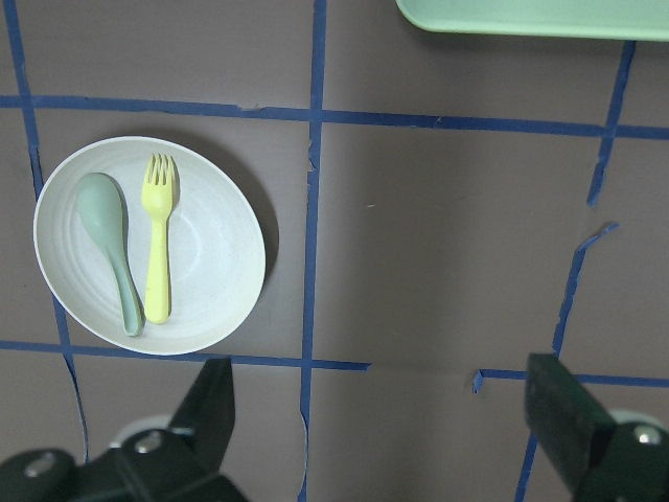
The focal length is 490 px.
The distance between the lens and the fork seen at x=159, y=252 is 44 centimetres.
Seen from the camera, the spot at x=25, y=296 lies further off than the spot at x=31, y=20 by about 9 centimetres.
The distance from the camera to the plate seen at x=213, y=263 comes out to 45 centimetres.
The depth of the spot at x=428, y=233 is 43 centimetres.
